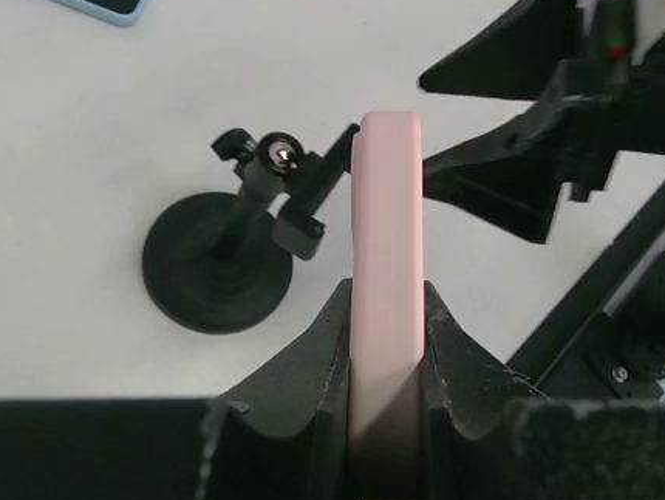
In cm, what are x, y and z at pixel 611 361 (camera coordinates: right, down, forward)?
(26.7, 10.7, 56.1)

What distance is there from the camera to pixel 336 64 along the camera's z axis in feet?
1.94

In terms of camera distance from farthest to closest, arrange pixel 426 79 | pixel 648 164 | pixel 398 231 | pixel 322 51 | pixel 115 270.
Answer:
pixel 648 164
pixel 322 51
pixel 115 270
pixel 426 79
pixel 398 231

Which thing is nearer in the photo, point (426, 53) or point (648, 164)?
point (426, 53)

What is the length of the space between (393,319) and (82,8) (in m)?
0.51

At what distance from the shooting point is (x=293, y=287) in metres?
0.49

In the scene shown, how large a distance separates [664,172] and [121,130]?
61.4 cm

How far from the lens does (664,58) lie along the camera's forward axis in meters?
0.24

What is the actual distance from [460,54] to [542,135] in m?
0.11

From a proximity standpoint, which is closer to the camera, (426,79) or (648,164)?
(426,79)

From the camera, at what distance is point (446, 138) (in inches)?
23.79

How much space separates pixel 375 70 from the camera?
0.60m

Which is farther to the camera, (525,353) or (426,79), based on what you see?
(525,353)

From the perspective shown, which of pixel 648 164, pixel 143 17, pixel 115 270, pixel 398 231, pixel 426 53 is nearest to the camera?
pixel 398 231

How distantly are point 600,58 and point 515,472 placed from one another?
0.22 m

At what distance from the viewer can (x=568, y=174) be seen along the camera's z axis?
25.3 cm

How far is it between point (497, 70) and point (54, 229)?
1.059 feet

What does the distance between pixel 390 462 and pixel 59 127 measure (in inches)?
17.89

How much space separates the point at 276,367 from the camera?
0.308 ft

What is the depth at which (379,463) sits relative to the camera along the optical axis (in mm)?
96

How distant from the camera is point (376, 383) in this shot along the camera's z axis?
0.10 metres

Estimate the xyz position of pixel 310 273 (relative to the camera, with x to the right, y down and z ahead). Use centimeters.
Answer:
(-1.7, 1.9, 50.0)

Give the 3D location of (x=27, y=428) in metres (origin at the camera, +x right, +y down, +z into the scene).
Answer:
(-0.017, 0.010, 0.036)
